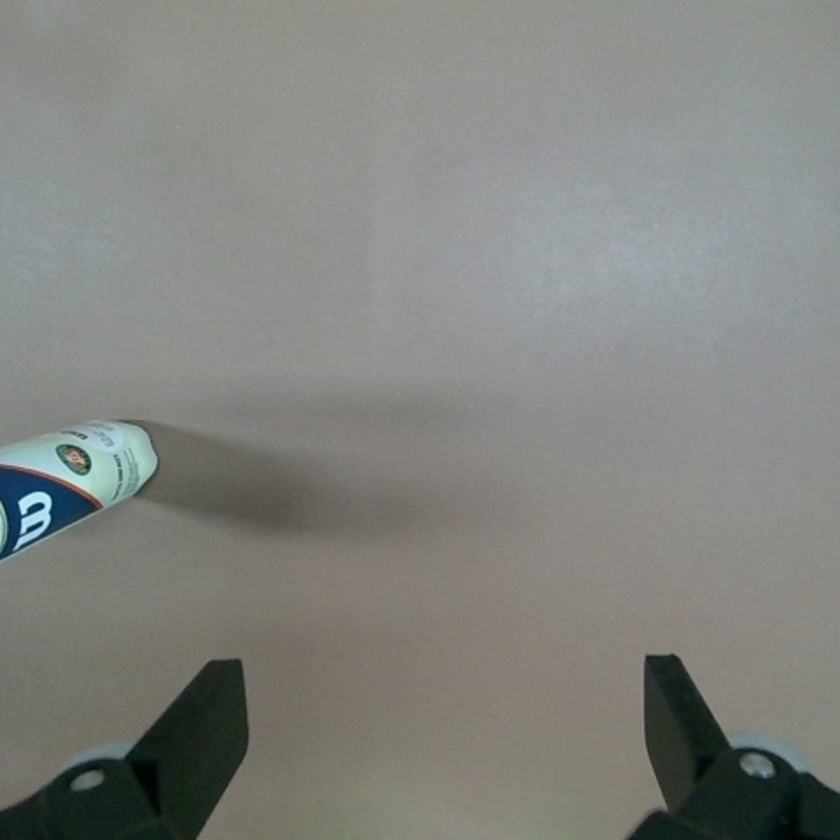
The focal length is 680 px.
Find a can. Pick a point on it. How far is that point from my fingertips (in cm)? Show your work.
Where the fingertips would meet: pixel (446, 669), depth: about 16.4 cm
Can: pixel (2, 499), depth: about 42.1 cm
Forward = object depth - fingertip depth = 42.1 - 16.4 = 25.7 cm
Right of the fingertips: about -29.5 cm
Down from the fingertips: about -1.1 cm
Distance = sqrt(forward^2 + right^2 + down^2) = sqrt(25.7^2 + (-29.5)^2 + (-1.1)^2) = 39.1 cm
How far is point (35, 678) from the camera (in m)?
0.656
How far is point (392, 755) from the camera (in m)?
0.667
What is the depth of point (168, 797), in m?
0.115
